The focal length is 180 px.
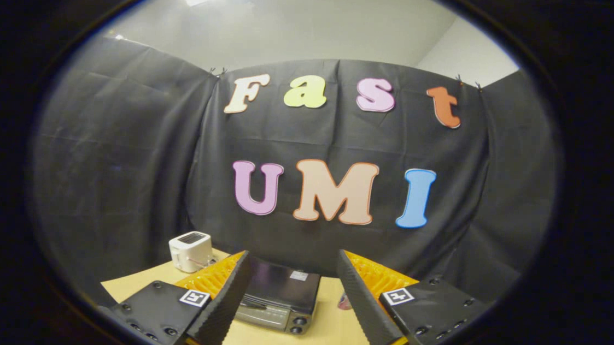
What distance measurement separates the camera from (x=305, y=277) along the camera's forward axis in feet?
1.584

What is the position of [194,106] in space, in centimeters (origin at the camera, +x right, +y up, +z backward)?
(-71.9, 50.7, -92.4)

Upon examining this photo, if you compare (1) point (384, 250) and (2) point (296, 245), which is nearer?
(1) point (384, 250)

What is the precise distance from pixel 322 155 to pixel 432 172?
496 mm

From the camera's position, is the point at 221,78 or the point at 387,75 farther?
the point at 221,78

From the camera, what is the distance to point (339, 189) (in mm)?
729

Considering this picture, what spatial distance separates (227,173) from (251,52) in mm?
1071

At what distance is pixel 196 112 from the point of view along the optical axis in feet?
3.086

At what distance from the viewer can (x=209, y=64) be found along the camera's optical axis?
3.235ft

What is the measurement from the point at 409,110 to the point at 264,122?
2.360 ft

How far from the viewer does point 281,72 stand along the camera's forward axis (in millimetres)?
898

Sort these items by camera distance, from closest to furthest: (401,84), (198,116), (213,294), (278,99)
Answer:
(213,294), (401,84), (278,99), (198,116)

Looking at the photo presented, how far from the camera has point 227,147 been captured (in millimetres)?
933

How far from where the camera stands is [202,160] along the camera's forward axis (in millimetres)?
955

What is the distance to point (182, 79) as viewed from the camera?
2.582 ft

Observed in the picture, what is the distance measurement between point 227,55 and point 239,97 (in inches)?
25.20

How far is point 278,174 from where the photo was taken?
0.817 metres

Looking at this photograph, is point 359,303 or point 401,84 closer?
point 359,303

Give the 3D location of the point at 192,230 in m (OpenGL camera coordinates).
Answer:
(-0.773, -0.436, -0.966)

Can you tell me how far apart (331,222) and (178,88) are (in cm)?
125.7

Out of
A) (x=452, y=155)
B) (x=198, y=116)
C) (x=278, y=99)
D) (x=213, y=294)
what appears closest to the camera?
(x=213, y=294)

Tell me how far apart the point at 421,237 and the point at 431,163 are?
376 millimetres

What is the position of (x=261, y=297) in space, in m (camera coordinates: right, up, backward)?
(-0.119, -0.379, -0.351)
